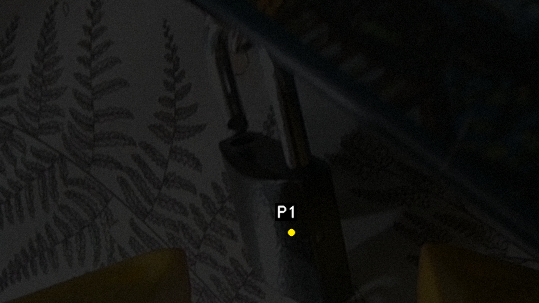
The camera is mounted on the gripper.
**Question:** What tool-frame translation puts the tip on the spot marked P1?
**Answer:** Left 0.2 centimetres, up 0.4 centimetres and forward 0.6 centimetres

